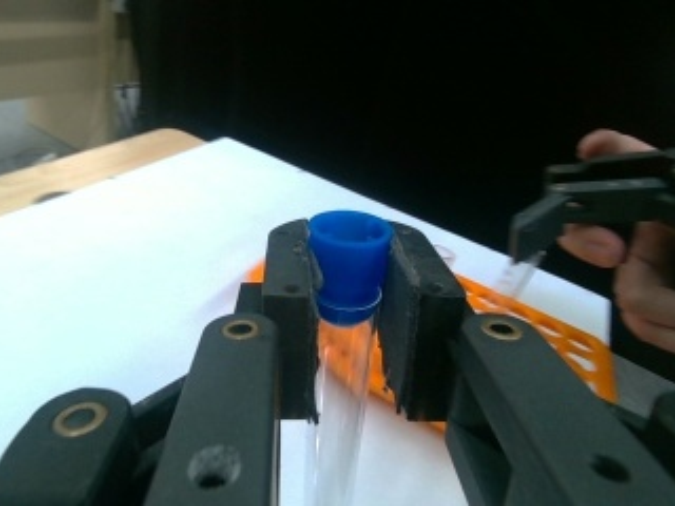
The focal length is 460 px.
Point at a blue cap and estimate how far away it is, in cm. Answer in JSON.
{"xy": [334, 226], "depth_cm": 11.2}
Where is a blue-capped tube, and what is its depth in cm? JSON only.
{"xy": [359, 245], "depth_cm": 9.6}
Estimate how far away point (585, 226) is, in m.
0.232
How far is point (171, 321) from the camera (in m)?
0.336
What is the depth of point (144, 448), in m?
0.065
